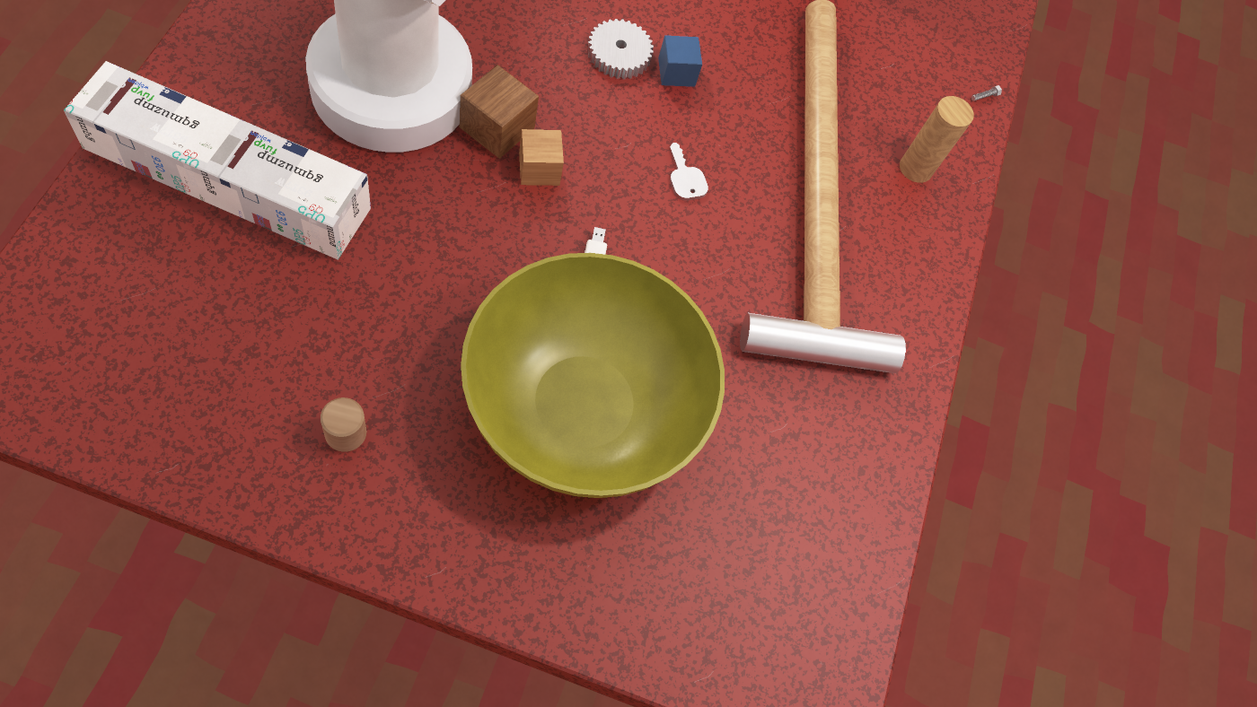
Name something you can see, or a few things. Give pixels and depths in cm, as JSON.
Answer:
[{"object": "block", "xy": [497, 110], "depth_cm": 73.6}, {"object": "cube", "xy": [680, 61], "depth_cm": 79.8}]

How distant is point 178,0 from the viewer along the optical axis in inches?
69.20

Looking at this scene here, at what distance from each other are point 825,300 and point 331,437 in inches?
13.43

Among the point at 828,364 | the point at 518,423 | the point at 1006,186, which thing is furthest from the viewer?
the point at 1006,186

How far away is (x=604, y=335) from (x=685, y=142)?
184 mm

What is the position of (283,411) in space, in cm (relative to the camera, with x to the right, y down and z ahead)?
(-21.6, 3.6, 65.9)

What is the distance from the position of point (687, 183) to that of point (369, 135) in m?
0.23

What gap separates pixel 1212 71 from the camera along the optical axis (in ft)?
6.85

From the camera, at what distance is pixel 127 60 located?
5.549 feet

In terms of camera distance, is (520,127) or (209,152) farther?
(520,127)

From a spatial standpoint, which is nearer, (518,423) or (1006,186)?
(518,423)

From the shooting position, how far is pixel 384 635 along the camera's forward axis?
4.524ft

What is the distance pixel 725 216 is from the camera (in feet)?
2.55

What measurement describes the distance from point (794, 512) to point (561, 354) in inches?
7.28

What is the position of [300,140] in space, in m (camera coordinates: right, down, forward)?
(-0.233, -0.151, 0.746)

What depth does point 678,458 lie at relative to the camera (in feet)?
2.12

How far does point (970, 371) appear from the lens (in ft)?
5.57

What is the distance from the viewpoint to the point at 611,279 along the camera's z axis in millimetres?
692
